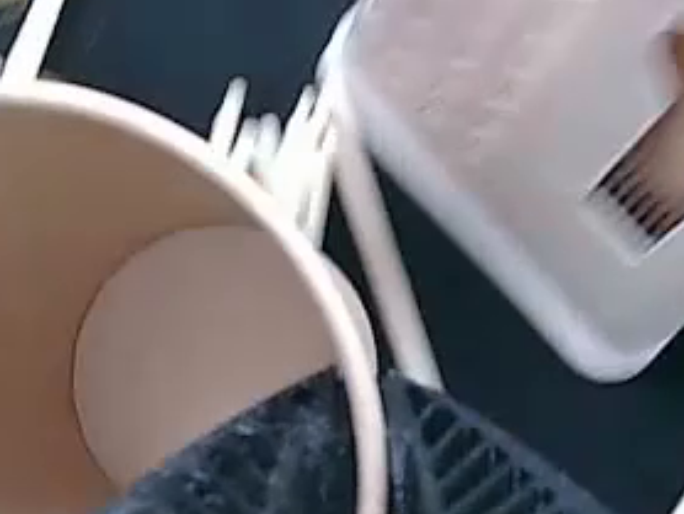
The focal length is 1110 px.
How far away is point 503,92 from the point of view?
0.303 metres

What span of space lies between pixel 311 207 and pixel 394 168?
0.030m

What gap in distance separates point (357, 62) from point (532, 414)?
0.119 metres

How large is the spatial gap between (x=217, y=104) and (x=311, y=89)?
0.095 feet

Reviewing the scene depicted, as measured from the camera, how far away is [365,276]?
1.057ft

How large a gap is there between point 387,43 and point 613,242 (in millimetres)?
89

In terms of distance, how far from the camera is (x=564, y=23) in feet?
0.873

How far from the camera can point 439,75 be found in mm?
319

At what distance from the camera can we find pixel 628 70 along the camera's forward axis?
0.262m

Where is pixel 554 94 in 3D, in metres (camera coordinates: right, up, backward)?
(0.055, 0.042, -0.286)

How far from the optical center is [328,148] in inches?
13.15

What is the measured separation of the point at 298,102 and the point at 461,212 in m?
0.060

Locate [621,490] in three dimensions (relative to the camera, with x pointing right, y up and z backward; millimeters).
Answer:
(79, -66, -315)

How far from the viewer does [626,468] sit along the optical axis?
1.043ft

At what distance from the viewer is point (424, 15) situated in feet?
1.006

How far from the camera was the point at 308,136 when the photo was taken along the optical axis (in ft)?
1.095

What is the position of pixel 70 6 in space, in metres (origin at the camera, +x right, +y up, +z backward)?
(-0.080, 0.074, -0.334)
